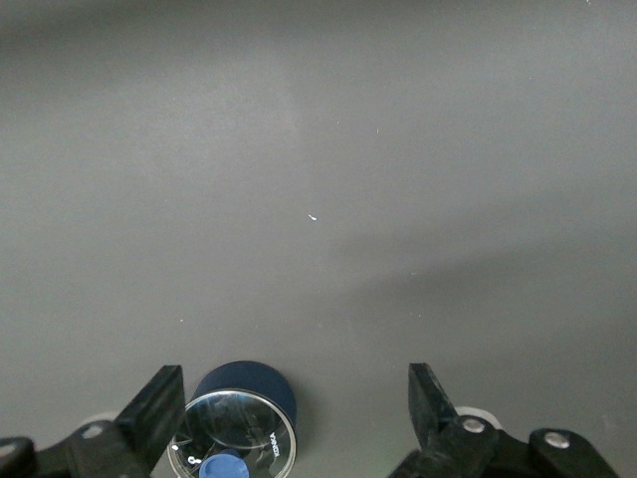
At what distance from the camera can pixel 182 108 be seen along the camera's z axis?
0.501 m

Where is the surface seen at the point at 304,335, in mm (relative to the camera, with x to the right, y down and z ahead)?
(-26, 136, 570)

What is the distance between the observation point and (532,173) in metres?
0.523

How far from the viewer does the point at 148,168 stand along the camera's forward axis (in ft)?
1.695

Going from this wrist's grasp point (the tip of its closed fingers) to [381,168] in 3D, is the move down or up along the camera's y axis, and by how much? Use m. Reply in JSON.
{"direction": "up", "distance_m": 0.162}

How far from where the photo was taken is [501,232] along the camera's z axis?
1.770ft

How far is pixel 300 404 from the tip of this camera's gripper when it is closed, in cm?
46.9

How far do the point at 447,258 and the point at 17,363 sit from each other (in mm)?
656

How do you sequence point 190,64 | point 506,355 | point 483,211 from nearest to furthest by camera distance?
point 190,64 < point 483,211 < point 506,355

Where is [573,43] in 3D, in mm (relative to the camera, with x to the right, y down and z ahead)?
(322, -255, 488)

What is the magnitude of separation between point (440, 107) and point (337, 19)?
171 mm

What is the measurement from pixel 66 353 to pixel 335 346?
1.324ft

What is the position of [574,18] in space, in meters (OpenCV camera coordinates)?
(0.319, -0.283, 0.482)

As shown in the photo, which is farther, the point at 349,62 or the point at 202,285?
the point at 202,285

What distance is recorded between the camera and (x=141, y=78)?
0.493 m

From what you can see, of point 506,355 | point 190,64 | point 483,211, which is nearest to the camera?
point 190,64

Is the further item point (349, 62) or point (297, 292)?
point (297, 292)

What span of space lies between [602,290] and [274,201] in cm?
49.3

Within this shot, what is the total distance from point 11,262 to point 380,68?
22.67 inches

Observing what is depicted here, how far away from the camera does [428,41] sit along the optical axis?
0.487m

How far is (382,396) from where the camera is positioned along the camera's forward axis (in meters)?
0.593

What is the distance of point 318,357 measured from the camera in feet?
1.894

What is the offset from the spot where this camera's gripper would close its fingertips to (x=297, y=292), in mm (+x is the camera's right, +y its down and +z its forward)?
(-25, 8, 391)

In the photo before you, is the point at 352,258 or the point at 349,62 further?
the point at 352,258

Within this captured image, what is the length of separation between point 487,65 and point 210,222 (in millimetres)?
420

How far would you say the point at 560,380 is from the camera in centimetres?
59.0

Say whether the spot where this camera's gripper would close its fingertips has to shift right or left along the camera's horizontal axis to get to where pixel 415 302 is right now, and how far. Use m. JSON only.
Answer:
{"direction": "right", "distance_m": 0.147}
